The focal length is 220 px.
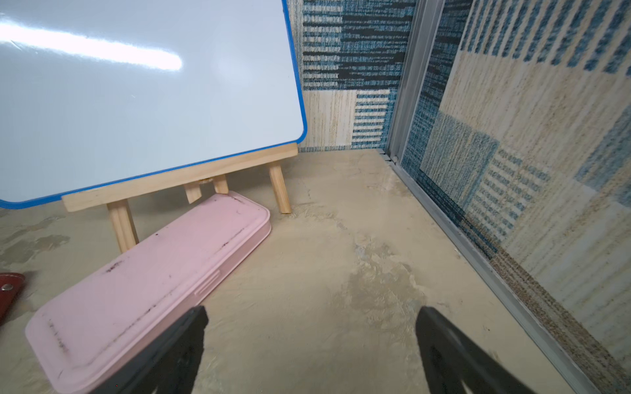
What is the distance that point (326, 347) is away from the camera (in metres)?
0.19

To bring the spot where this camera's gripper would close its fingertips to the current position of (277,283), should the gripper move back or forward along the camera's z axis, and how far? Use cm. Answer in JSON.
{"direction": "forward", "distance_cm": 13.7}

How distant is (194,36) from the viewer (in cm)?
22.4

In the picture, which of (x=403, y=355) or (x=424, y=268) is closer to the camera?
(x=403, y=355)

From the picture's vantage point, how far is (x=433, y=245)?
0.28m

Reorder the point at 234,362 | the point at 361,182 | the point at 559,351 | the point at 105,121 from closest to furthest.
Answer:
the point at 234,362, the point at 105,121, the point at 559,351, the point at 361,182

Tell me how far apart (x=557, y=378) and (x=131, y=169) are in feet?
1.33

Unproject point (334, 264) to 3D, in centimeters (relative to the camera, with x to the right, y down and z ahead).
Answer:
(2.6, 7.3, 25.2)

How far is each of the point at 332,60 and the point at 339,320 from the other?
1.328 ft

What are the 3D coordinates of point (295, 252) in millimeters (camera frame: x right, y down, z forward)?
(-20, 63, 264)

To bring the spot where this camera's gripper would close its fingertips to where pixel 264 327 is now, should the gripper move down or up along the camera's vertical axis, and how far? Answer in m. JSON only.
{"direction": "down", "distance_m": 0.060}

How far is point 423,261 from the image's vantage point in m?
0.26

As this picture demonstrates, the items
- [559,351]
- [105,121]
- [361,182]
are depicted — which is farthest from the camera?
[361,182]

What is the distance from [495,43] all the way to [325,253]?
331mm

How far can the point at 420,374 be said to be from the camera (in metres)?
0.17

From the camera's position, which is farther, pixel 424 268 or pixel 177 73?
pixel 424 268

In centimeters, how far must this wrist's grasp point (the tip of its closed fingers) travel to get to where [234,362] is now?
12.9

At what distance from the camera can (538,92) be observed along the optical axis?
0.24m

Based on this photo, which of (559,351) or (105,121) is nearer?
(105,121)

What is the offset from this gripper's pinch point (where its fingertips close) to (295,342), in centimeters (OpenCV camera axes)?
(-1.5, 6.8, 9.6)

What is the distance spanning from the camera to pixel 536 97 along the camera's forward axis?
24.3cm

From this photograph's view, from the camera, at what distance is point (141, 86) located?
8.33 inches

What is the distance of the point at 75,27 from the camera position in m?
0.19

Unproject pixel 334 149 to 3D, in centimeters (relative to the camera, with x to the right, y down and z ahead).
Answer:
(5.1, -9.8, 51.1)

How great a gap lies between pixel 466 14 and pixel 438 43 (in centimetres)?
6.0

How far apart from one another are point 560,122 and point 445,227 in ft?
0.59

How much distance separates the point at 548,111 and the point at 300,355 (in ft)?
1.10
